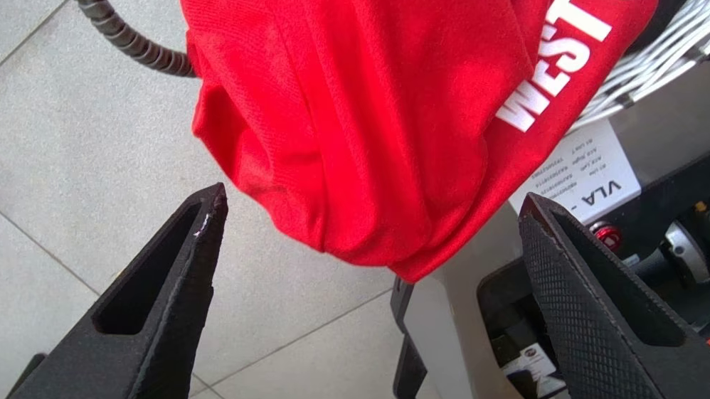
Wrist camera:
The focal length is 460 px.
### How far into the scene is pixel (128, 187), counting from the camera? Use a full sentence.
From the lens, pixel (128, 187) is about 70.2 cm away.

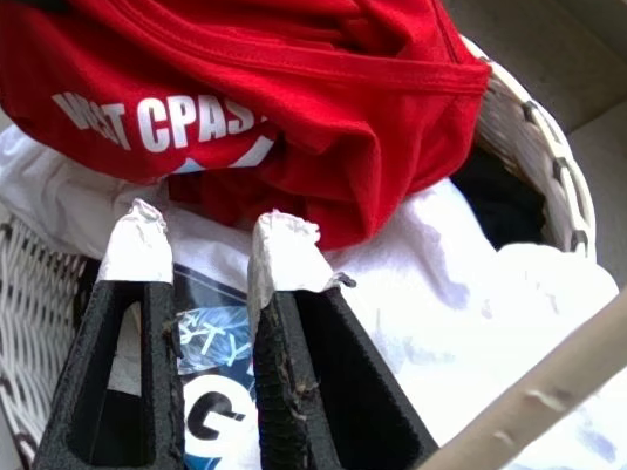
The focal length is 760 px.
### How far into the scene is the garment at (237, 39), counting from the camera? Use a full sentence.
From the lens, the garment at (237, 39) is about 34.8 cm away.

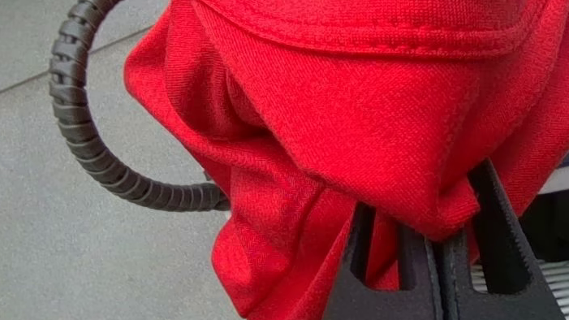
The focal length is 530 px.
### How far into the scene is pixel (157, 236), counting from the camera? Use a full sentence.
From the lens, pixel (157, 236) is about 69.1 cm away.

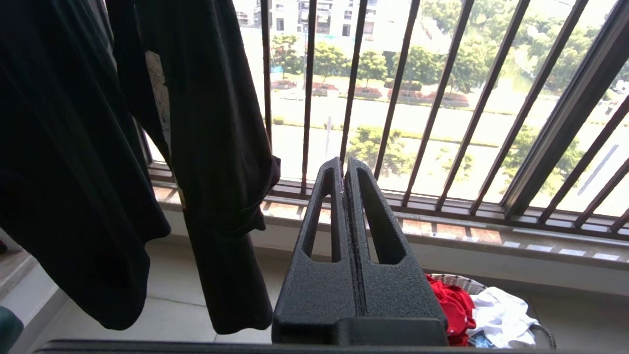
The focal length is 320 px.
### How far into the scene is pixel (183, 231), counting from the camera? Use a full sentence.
From the lens, pixel (183, 231) is about 134.5 cm away.

